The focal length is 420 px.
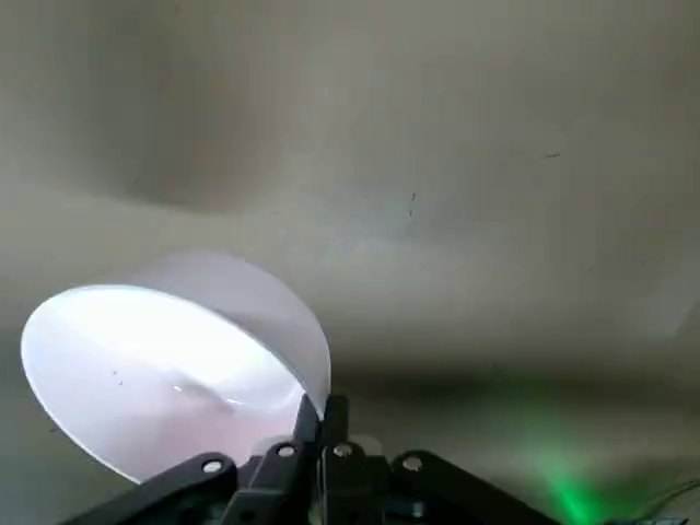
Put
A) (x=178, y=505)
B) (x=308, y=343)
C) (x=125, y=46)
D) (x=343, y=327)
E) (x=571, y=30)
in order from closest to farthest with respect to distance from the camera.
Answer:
1. (x=178, y=505)
2. (x=308, y=343)
3. (x=125, y=46)
4. (x=571, y=30)
5. (x=343, y=327)

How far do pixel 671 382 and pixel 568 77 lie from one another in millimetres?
373

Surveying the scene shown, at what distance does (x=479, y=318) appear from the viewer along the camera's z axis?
36.9cm

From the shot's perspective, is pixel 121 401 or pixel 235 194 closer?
pixel 121 401

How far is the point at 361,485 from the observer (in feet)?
0.296

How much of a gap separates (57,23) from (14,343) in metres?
0.221

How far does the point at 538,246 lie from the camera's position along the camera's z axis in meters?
0.339

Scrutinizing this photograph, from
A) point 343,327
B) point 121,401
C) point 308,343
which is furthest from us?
point 343,327

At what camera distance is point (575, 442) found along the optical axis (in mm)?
489

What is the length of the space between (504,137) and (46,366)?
11.10 inches

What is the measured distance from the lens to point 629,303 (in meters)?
0.389

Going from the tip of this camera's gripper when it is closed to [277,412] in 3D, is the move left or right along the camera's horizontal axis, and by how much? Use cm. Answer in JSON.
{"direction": "left", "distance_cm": 2.5}

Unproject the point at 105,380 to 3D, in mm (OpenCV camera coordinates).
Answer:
(-97, 46, 166)

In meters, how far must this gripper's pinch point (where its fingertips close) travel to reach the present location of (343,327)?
0.193

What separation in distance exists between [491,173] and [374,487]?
0.256 metres

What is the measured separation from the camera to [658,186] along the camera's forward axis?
0.328 m

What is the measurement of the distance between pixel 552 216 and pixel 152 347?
11.49 inches

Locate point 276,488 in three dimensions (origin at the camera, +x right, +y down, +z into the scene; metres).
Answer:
(-0.016, 0.048, 0.090)

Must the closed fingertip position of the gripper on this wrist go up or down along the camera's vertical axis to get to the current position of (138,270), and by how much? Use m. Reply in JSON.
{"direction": "up", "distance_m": 0.053}

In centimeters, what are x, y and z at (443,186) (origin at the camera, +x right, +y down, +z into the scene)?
(6.5, -5.5, 30.0)

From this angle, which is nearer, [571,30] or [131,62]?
[131,62]

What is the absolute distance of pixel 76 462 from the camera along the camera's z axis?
1.220 ft

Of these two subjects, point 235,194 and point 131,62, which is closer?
point 131,62

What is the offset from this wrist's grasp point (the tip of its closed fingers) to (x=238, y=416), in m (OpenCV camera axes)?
(-0.043, 0.015, 0.039)

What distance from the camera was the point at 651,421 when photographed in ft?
1.600

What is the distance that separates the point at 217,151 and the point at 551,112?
0.730ft

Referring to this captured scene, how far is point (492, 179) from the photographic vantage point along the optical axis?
30.3 centimetres
